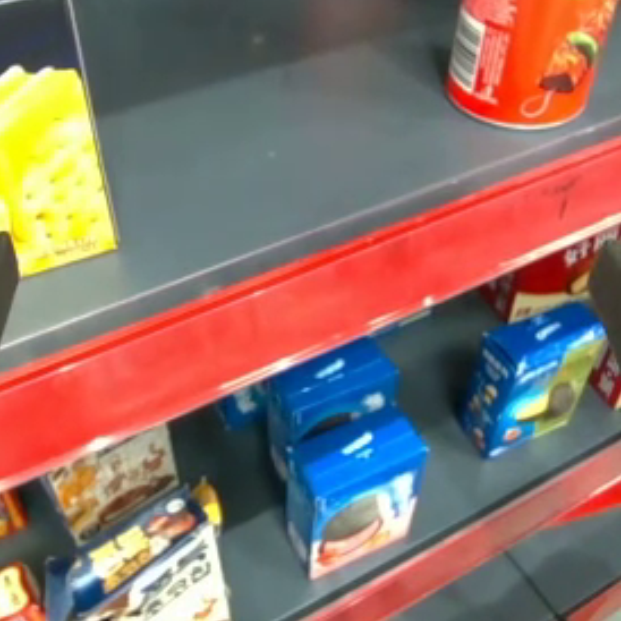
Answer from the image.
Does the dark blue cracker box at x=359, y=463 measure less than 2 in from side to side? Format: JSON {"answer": false}
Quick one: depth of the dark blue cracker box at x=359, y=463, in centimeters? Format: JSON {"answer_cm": 52.2}
